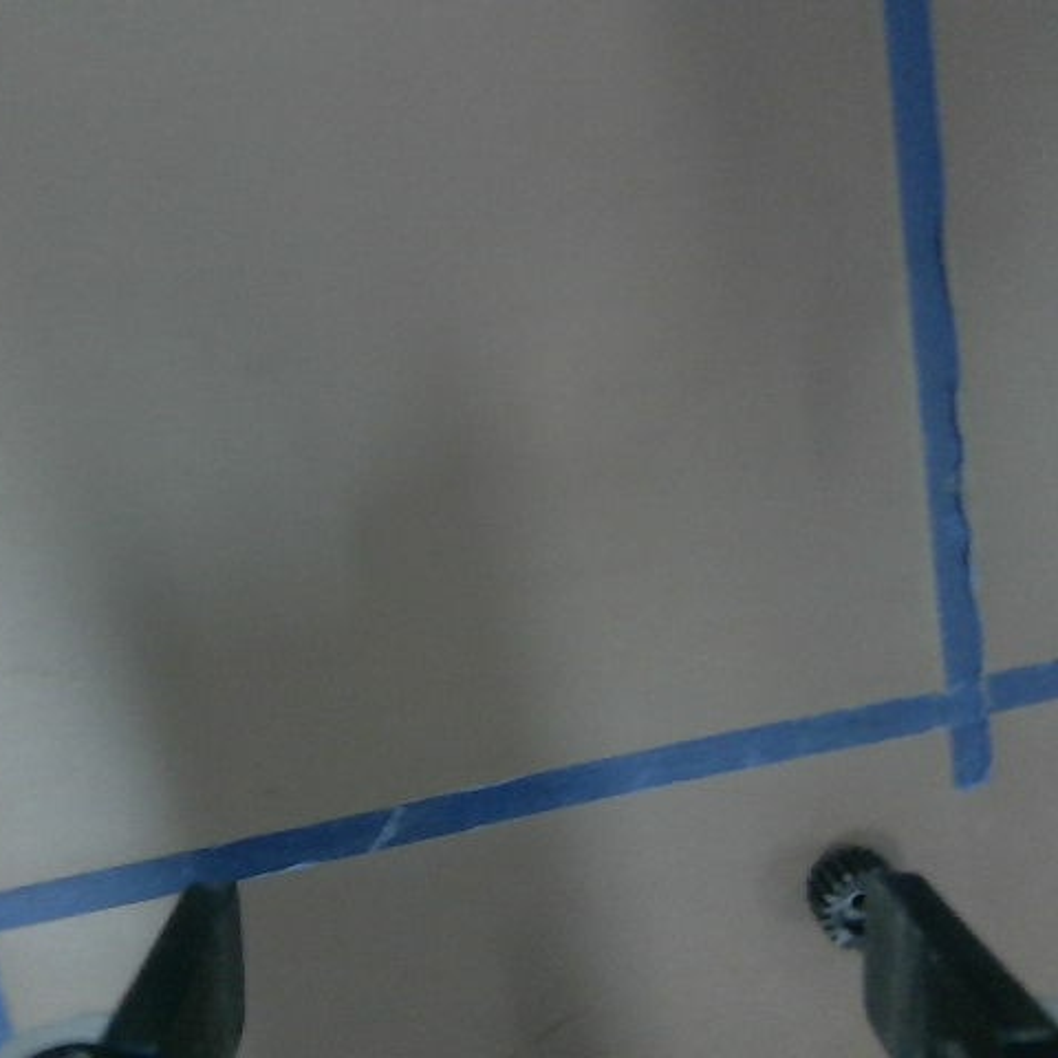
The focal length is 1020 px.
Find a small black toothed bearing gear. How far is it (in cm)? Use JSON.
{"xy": [840, 871], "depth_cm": 24.6}
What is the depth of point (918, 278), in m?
0.22
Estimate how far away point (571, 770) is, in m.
0.24
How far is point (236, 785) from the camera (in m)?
0.24
